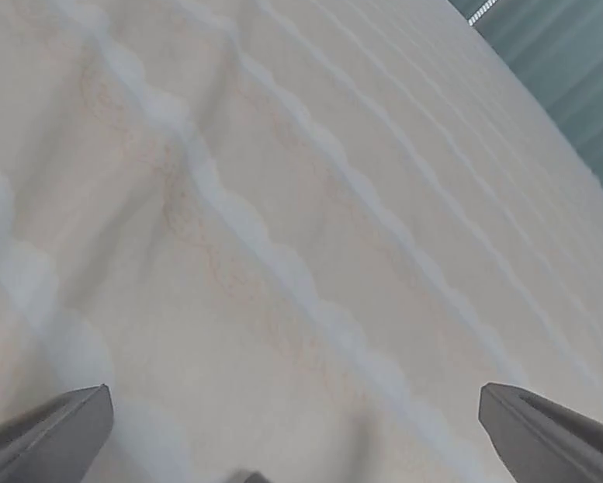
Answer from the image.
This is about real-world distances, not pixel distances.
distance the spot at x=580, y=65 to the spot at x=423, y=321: 142.0 centimeters
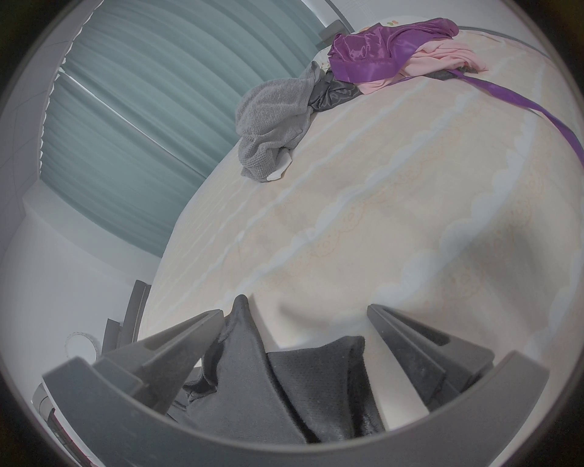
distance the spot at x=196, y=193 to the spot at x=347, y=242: 118.2 centimeters
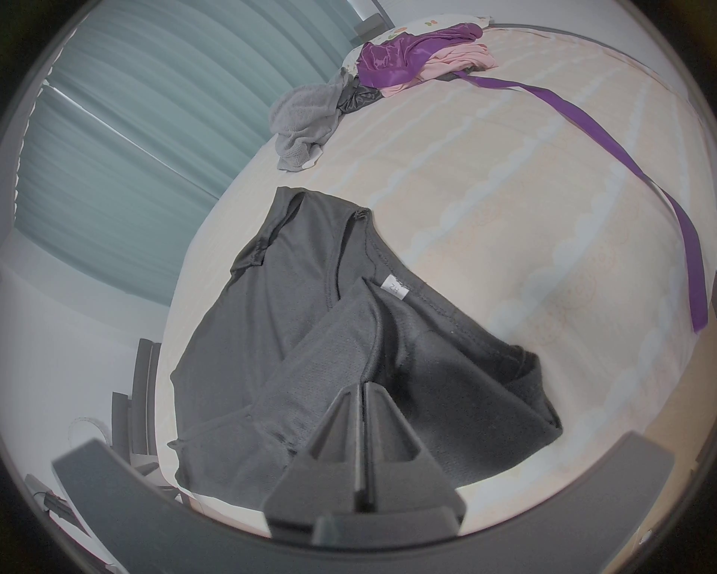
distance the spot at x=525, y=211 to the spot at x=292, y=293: 21.2 centimeters
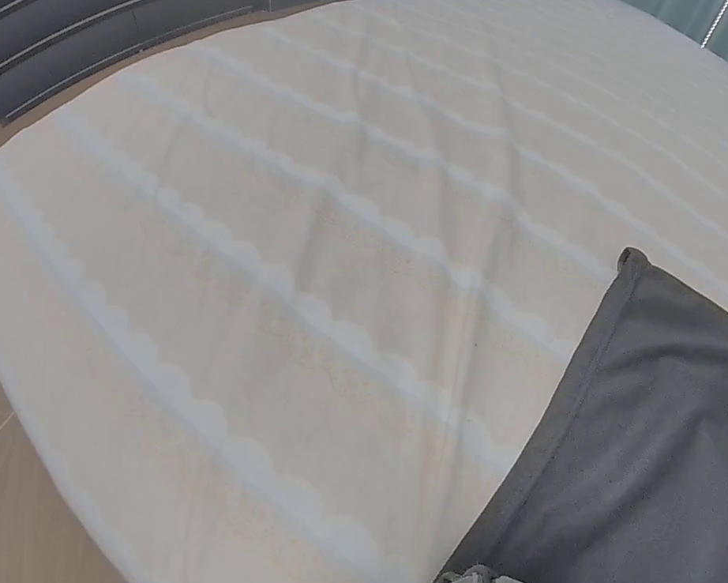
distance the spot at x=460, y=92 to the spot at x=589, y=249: 21.9 centimeters
